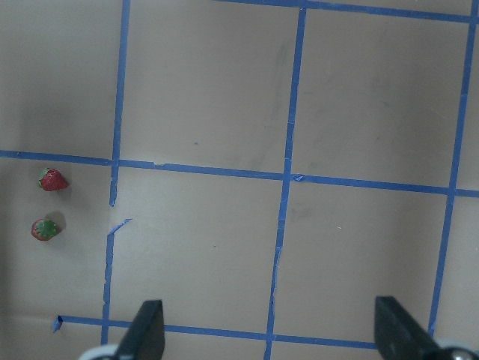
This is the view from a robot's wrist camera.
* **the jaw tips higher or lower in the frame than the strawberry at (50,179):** Lower
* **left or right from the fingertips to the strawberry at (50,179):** Left
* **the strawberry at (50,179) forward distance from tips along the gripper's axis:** 307 mm
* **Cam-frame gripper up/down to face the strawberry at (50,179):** Up
